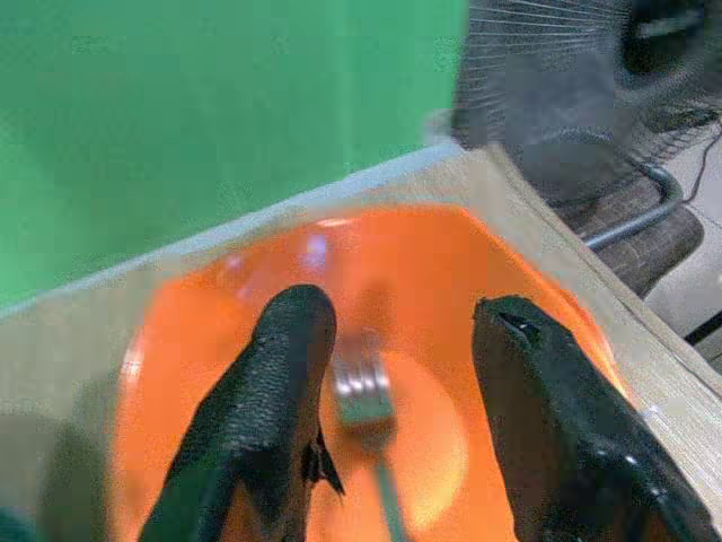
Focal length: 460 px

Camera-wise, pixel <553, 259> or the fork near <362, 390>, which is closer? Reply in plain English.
The fork near <362, 390> is closer.
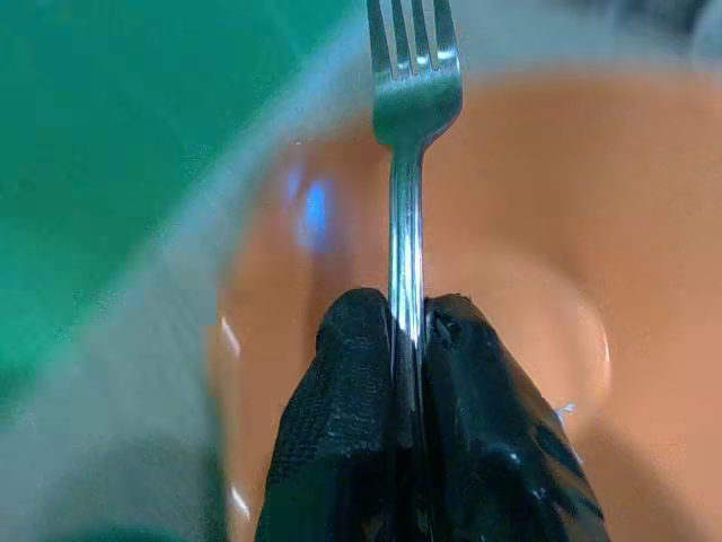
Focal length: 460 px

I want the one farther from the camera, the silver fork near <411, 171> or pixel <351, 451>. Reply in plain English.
The silver fork near <411, 171> is more distant.
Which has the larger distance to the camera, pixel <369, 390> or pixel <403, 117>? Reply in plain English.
pixel <403, 117>
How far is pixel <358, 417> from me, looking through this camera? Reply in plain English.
I'd estimate 61 millimeters.
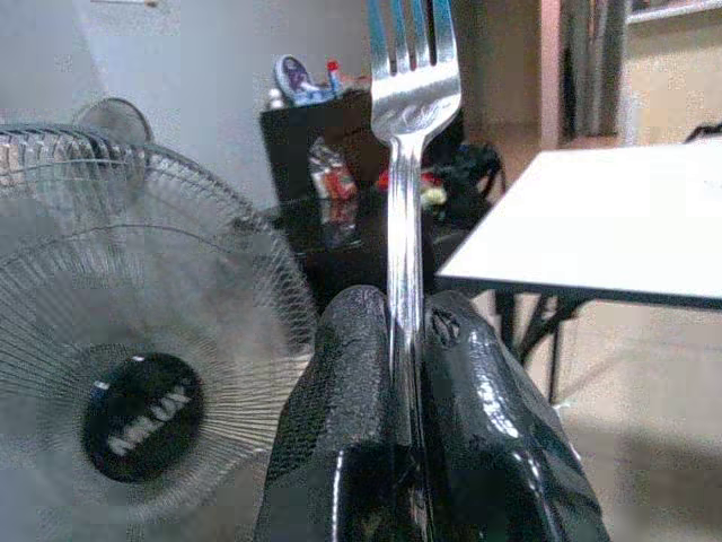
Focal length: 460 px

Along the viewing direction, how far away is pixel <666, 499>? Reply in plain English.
884 millimeters from the camera.
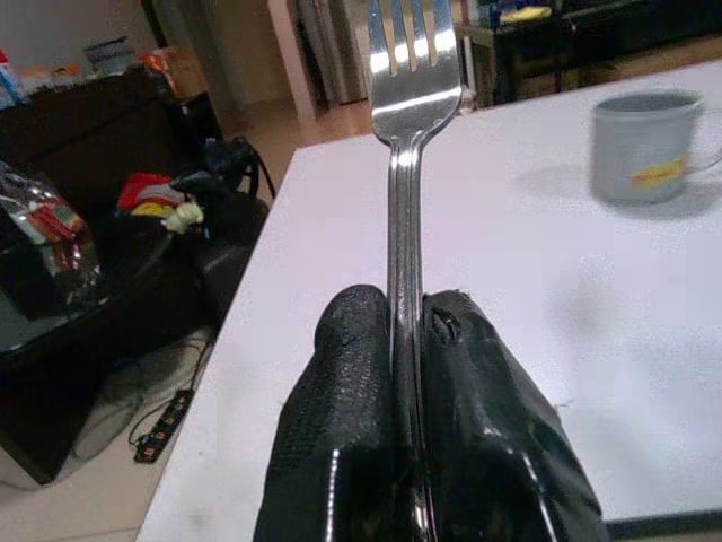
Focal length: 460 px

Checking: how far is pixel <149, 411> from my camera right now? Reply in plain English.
Maybe 1178 millimeters.
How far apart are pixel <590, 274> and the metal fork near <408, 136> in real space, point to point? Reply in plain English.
That's roughly 277 millimeters.
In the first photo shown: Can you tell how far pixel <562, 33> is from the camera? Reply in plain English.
Maybe 410 millimeters.
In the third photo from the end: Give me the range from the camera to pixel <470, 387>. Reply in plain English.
It's about 64 millimeters away.
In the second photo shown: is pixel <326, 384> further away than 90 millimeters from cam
Nope
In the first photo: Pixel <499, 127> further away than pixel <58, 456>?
Yep
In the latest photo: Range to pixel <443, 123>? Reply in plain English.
Maybe 123 millimeters.
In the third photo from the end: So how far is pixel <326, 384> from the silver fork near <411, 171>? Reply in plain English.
Estimated: 64 millimeters.
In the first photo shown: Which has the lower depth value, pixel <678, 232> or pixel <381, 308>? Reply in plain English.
Should be pixel <381, 308>.
